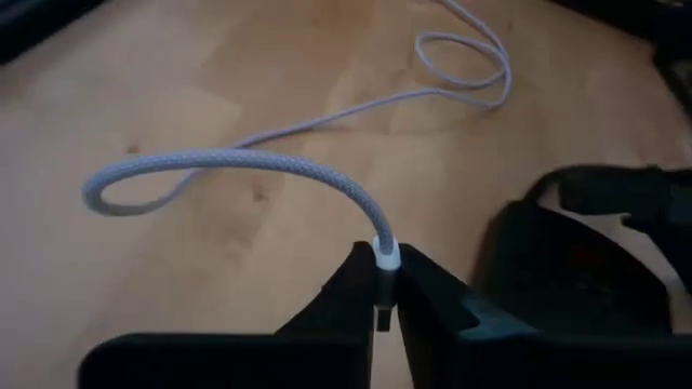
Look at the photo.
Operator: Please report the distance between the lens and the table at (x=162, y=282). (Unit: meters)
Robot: 0.157 m
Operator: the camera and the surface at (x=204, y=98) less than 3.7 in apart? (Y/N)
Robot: N
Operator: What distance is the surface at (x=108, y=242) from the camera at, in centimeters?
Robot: 16.1 cm
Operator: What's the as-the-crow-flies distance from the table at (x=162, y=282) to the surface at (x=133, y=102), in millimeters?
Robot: 120 mm
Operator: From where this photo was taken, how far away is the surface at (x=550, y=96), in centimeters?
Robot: 30.9 cm
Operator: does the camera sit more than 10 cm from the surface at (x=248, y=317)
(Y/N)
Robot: Y
